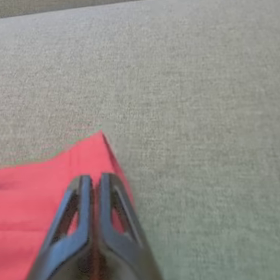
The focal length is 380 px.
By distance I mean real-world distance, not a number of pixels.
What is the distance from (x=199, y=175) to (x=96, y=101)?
74 mm

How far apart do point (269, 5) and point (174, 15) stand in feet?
0.21

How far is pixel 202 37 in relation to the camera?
246mm

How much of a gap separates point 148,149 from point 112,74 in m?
0.06

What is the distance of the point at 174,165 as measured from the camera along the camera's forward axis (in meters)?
0.18

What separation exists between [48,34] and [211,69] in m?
0.12

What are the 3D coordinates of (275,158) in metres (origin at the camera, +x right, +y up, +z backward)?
(0.059, -0.009, -0.176)

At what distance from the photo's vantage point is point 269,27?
249 mm

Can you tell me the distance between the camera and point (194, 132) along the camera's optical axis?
7.44 inches

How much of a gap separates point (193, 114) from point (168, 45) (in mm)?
67

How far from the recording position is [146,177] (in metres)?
0.17

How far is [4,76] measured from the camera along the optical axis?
237 millimetres

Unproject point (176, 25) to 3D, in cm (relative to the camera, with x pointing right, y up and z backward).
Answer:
(2.4, 7.7, -26.3)

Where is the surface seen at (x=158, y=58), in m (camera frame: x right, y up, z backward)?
(0.011, 0.049, -0.234)

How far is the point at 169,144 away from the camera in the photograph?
0.18 m

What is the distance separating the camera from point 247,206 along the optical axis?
0.16 metres

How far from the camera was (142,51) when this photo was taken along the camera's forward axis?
0.793ft

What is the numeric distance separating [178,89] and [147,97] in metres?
0.02
